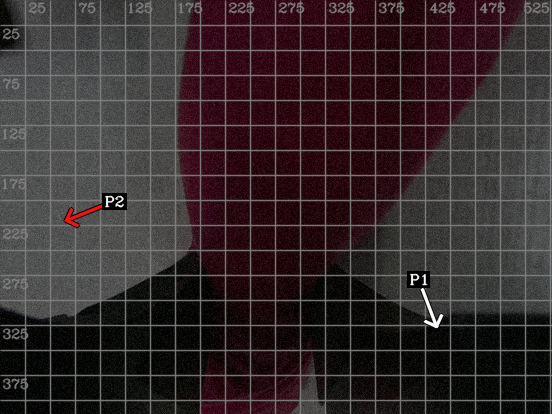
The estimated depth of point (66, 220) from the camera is 208 mm.
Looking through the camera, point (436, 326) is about 35 mm away.
